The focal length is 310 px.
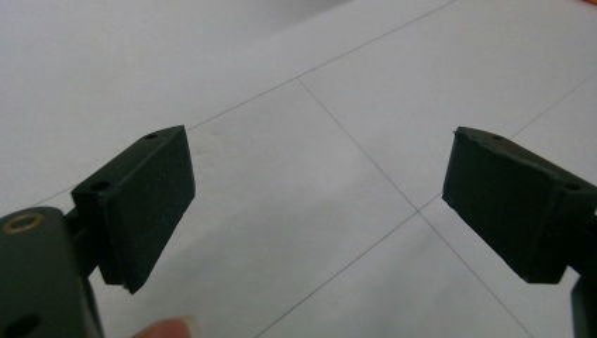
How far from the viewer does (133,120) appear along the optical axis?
148 mm

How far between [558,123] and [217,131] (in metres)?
0.180

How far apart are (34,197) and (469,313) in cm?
18.1

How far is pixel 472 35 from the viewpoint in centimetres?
19.2

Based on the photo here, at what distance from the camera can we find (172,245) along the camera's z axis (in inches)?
4.74

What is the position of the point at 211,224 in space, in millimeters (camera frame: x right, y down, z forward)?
(-36, 23, 125)

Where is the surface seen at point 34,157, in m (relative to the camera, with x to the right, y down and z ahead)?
(-0.118, -0.005, 0.135)

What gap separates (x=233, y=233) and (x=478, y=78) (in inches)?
6.31

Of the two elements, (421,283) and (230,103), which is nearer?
(421,283)

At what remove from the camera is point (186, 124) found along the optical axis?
148mm

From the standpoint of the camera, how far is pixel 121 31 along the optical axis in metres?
0.176

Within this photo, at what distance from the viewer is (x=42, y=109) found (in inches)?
5.81

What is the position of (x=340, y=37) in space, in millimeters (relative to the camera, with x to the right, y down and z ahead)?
(25, -80, 184)

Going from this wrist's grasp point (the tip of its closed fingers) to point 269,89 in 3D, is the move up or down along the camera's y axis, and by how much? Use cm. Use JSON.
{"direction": "up", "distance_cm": 3.8}

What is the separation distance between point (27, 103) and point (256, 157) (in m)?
0.117

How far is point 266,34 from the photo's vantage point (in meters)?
0.182

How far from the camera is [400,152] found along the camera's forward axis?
148mm

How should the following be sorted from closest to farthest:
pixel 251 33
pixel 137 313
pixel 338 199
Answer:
1. pixel 137 313
2. pixel 338 199
3. pixel 251 33

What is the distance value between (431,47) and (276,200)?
13.6cm

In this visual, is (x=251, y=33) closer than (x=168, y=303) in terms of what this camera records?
No

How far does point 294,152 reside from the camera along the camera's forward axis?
0.144 m

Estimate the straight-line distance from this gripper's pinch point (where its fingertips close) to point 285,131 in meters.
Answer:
0.045

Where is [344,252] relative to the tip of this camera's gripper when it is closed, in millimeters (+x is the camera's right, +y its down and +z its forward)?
(14, 38, 16)

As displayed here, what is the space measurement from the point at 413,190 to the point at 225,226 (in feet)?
0.275

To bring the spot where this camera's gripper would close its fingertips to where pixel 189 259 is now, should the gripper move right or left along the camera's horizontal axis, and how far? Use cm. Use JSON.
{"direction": "left", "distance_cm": 4.7}

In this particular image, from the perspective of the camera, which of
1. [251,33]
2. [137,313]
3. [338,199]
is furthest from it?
[251,33]
